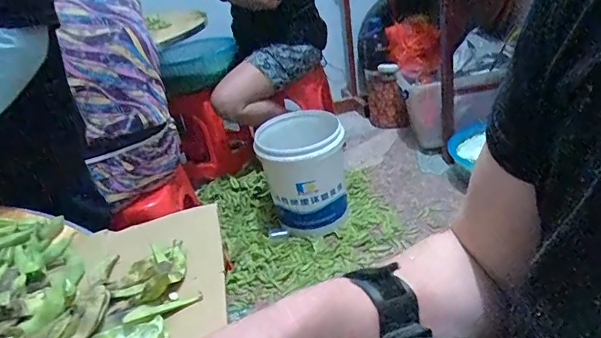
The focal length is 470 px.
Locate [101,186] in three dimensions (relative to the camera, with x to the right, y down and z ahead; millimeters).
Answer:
(-431, 38, 1006)

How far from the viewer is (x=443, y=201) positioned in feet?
5.423

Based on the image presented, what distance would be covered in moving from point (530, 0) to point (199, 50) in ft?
4.028

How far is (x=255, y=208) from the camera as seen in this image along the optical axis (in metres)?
1.731

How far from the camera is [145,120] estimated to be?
3.411ft

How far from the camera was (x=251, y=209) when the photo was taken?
172.5 centimetres

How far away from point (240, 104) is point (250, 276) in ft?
2.236

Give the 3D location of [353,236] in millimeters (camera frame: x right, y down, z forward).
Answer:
(179, 225, 1560)

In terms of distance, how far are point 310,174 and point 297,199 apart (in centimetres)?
10.1

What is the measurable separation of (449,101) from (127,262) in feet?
5.443

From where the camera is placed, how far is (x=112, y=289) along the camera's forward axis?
399 mm

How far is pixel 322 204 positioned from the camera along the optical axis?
1.541 meters

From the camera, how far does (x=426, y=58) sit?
1.943 meters

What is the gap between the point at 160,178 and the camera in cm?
114.4

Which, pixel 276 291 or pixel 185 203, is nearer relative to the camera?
pixel 185 203

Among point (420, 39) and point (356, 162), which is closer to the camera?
point (356, 162)

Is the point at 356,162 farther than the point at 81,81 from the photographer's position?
Yes

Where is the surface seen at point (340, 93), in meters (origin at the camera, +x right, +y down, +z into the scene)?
(0.197, -0.375, 2.322)

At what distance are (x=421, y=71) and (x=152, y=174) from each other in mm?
1256

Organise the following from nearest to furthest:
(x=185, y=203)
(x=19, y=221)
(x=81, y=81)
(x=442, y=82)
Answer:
(x=19, y=221)
(x=81, y=81)
(x=185, y=203)
(x=442, y=82)

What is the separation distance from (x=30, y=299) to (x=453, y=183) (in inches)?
61.02

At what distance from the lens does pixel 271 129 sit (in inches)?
61.47

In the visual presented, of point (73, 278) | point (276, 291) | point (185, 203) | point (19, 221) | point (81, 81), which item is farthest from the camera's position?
point (276, 291)
